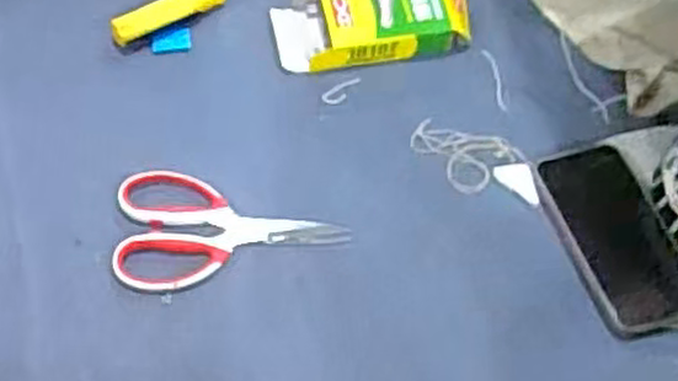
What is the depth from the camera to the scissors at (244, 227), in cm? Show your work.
Opposite edges: (121, 214), (350, 233)
True span parallel to the image plane ≈ 19.0 cm
Span in pixels = sqrt((350 - 121)^2 + (233 - 214)^2) = 230 px
Focal length ≈ 860 px
Depth = focal length * true span / span in pixels = 860 * 19.0 / 230 = 71.0 cm
